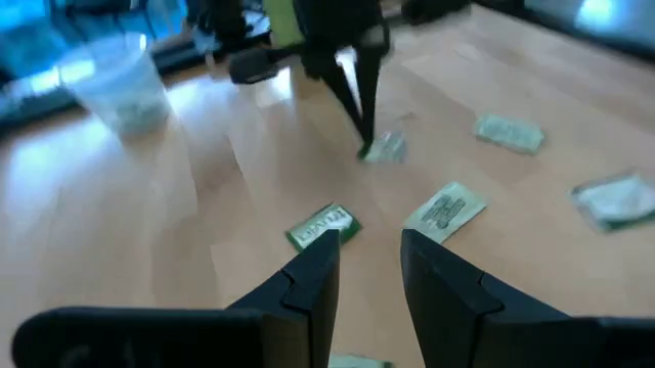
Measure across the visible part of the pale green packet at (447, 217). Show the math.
Physical size ≈ 3.3 cm
Endpoints: (431, 198), (457, 229)
Size in pixels = √((457 − 431)² + (229 − 198)²) = 40 px
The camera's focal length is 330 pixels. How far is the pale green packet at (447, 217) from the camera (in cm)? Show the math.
Depth = focal length × physical size ÷ size in pixels = 330 × 3.3 ÷ 40 = 27.2 cm
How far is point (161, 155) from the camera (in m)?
0.38
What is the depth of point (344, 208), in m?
0.28
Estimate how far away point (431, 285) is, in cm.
7.7
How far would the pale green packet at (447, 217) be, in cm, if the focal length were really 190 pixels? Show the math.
Depth = focal length × physical size ÷ size in pixels = 190 × 3.3 ÷ 40 = 15.7 cm
